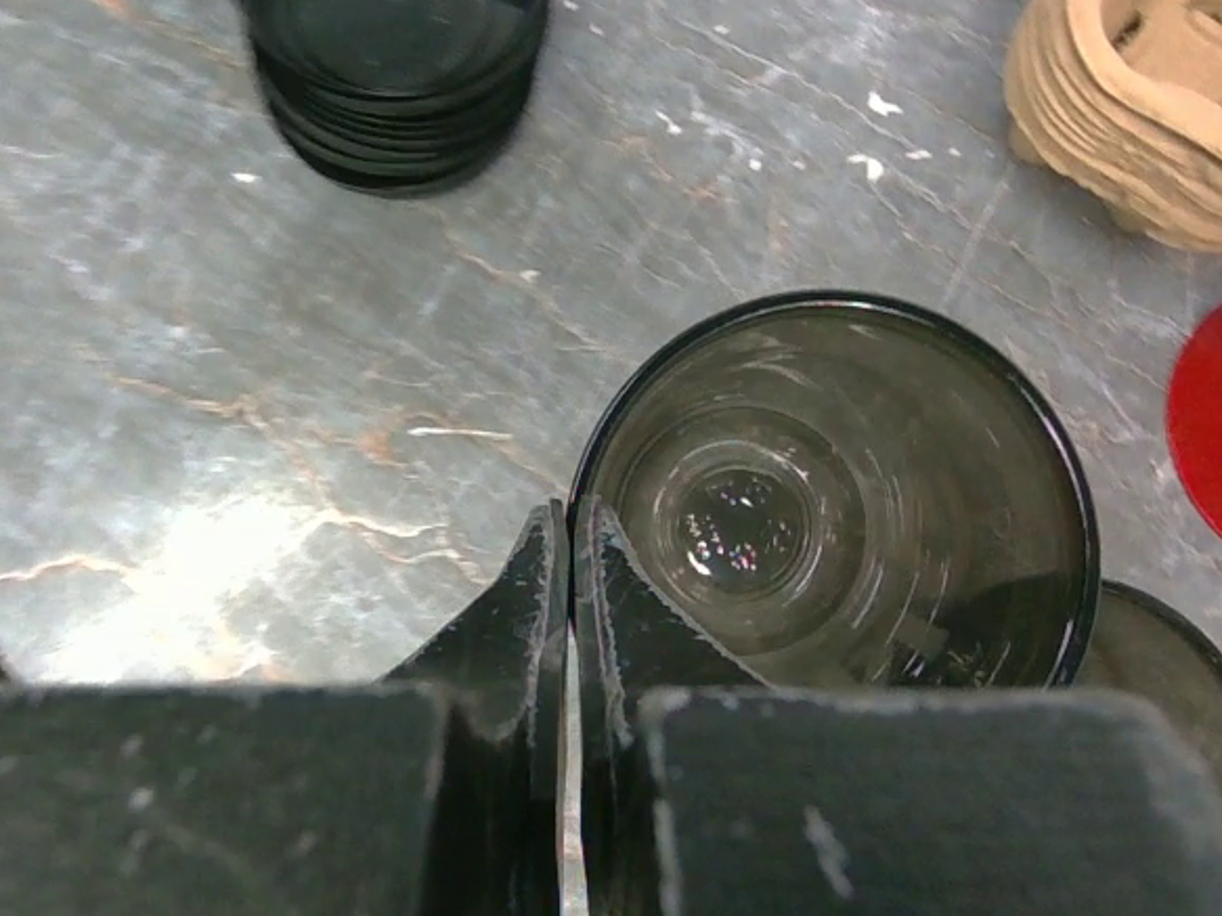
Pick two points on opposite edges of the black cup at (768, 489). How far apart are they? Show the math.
Real size ≈ 8.8 cm
Endpoints: (575, 489), (1086, 489)
Apparent size = 1086 − 575 = 511 px
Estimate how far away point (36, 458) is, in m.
0.300
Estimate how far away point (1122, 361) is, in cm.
31.3
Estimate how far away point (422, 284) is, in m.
0.313
